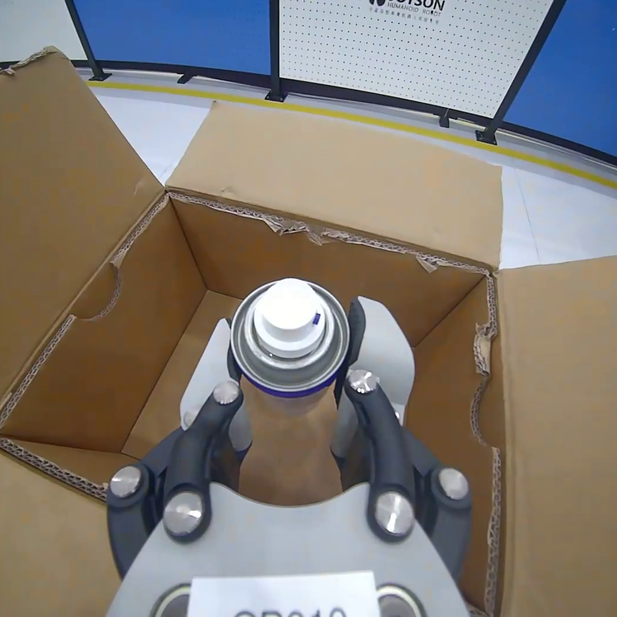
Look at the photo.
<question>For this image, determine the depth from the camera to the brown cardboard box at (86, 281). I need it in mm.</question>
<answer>The depth is 210 millimeters.</answer>
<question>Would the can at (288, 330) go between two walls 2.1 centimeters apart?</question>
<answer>No</answer>
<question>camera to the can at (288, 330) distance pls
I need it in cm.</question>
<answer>About 8.5 centimeters.</answer>
